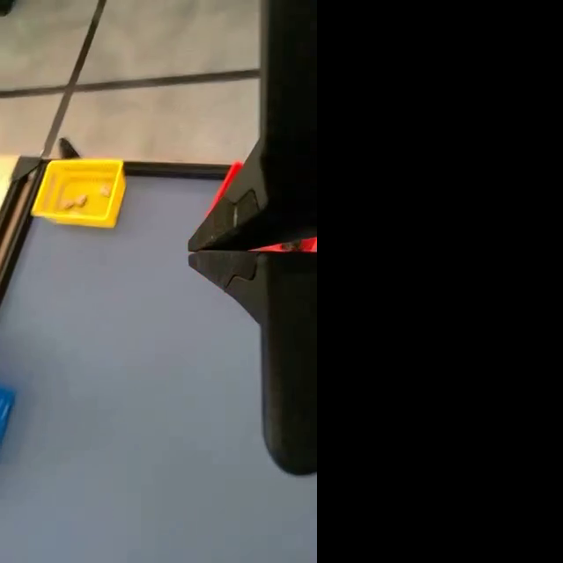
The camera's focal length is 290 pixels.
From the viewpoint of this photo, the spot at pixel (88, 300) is 48.8 centimetres away.
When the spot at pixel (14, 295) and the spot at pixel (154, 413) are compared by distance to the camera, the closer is the spot at pixel (154, 413).
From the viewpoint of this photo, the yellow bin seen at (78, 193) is 55.3 centimetres away.
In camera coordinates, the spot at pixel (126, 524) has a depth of 37.7 centimetres.
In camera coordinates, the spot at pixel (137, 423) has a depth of 41.0 centimetres.
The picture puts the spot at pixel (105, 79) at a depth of 178.9 centimetres.
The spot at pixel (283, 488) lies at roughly 34.3 centimetres from the camera.
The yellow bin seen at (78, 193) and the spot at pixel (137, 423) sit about 42.1 centimetres from each other.
